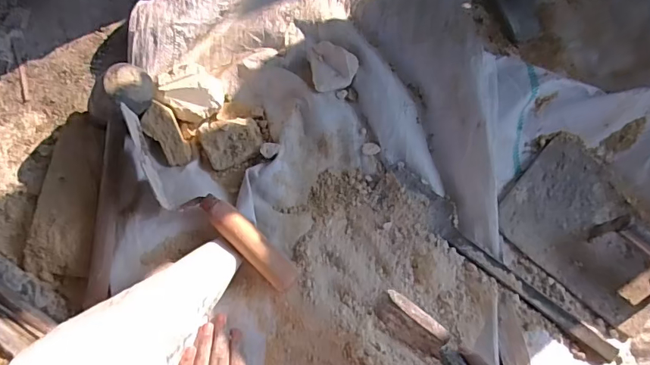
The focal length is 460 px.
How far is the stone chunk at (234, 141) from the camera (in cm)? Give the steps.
Endpoints: (197, 139), (262, 139)
Physical span ≈ 8.2 cm
Span in the image = 262 - 197 = 65 px
Depth = focal length * physical span / span in the image = 460 * 8.2 / 65 = 58.0 cm
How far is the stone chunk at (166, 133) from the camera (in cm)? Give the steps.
Endpoints: (147, 108), (190, 162)
Physical span ≈ 8.4 cm
Span in the image = sqrt((190 - 147)^2 + (162 - 108)^2) = 69 px
Depth = focal length * physical span / span in the image = 460 * 8.4 / 69 = 56.0 cm
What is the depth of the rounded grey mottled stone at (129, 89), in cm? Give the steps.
Endpoints: (107, 69), (153, 99)
Physical span ≈ 6.3 cm
Span in the image = sqrt((153 - 107)^2 + (99 - 69)^2) = 55 px
Depth = focal length * physical span / span in the image = 460 * 6.3 / 55 = 52.7 cm
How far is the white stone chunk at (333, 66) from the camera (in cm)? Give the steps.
Endpoints: (309, 64), (359, 64)
Physical span ≈ 6.7 cm
Span in the image = 359 - 309 = 50 px
Depth = focal length * physical span / span in the image = 460 * 6.7 / 50 = 61.6 cm
